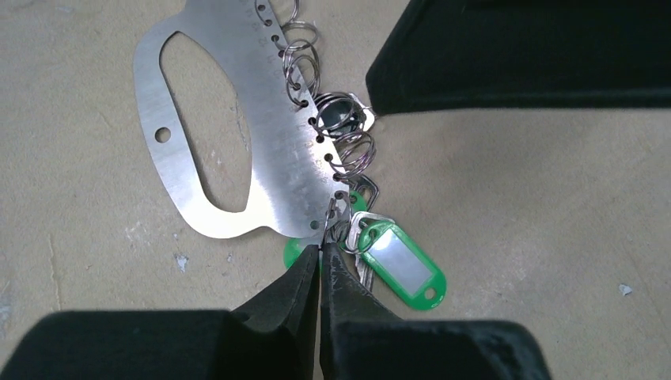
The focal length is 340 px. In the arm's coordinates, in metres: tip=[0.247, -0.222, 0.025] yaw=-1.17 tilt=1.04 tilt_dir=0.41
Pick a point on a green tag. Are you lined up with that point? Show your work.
Green tag: at (395, 256)
Spot straight below the gripper: (324, 252)
Error right in the picture ≈ 0.033 m
Error up in the picture ≈ -0.002 m
Picture right, in the arm's axes = (cos(yaw), sin(yaw)) = (cos(-1.17), sin(-1.17)) = (0.390, -0.921)
Picture up, in the arm's axes = (-sin(yaw), cos(yaw)) = (0.921, 0.390)
Move = error right × picture right + error up × picture up = 0.033 × (0.390, -0.921) + (-0.002) × (0.921, 0.390) = (0.011, -0.031) m
New position = tip + move = (0.247, -0.222) + (0.011, -0.031) = (0.258, -0.253) m
Distance to move = √(0.011² + (-0.031)²) = 0.033 m
Lined up (within 0.02 m)? 0.033 ≥ 0.02, so no
